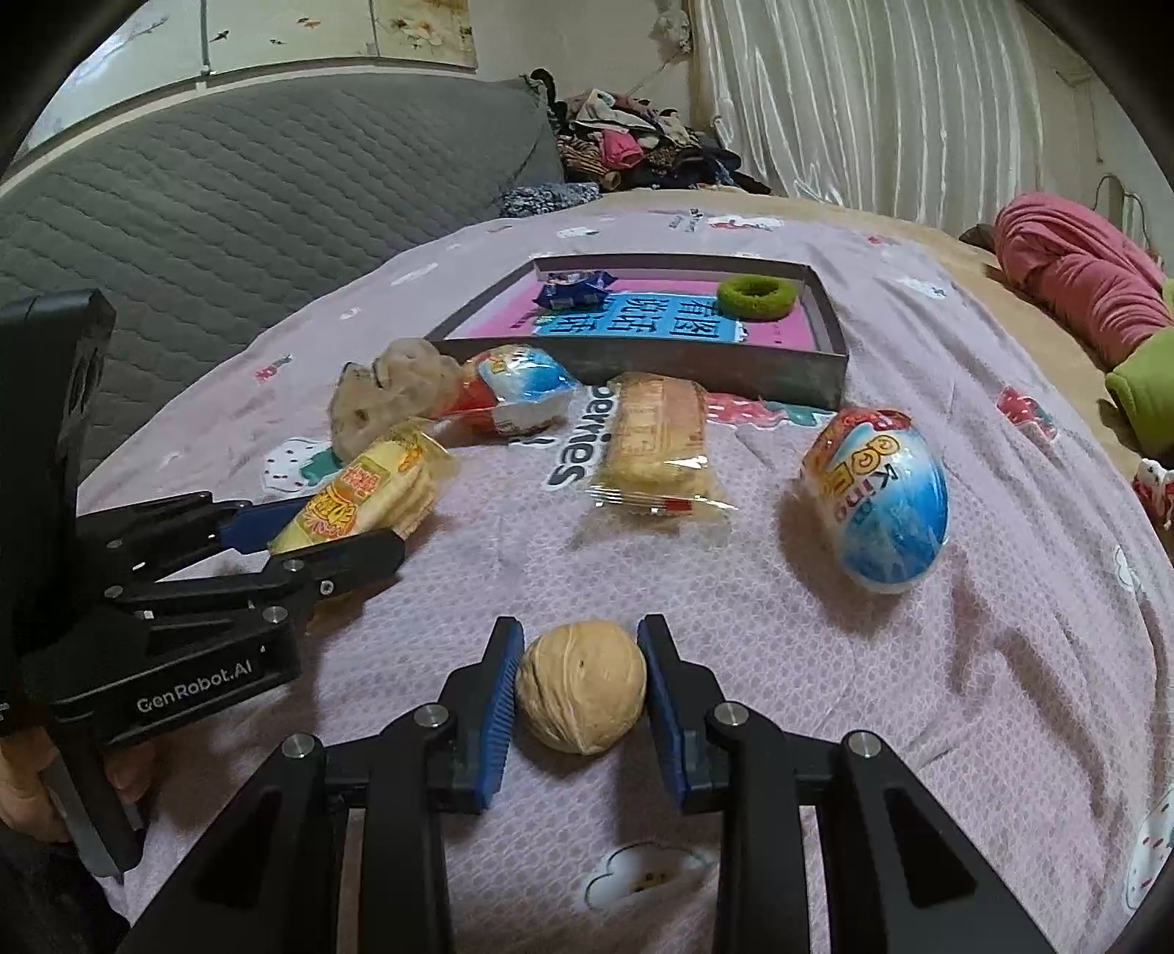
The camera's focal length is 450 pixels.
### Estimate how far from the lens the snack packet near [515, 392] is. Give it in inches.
8.9 inches

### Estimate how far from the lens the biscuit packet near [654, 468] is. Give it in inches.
6.5 inches

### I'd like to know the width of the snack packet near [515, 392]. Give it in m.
0.062 metres

